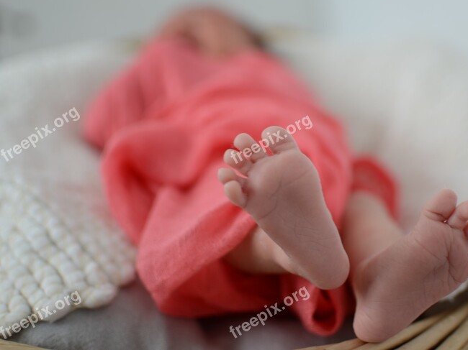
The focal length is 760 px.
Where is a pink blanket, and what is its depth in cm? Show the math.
Position in the image: (186, 190)
Opposite edges: (147, 47), (314, 332)
Apparent span = sqrt((314 - 147)^2 + (332 - 47)^2) = 330 px
Real span: about 22.0 cm
Depth = focal length * real span / apparent span = 760 * 22.0 / 330 = 50.7 cm
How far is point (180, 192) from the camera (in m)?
0.504
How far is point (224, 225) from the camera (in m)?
0.432
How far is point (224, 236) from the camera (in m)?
0.426
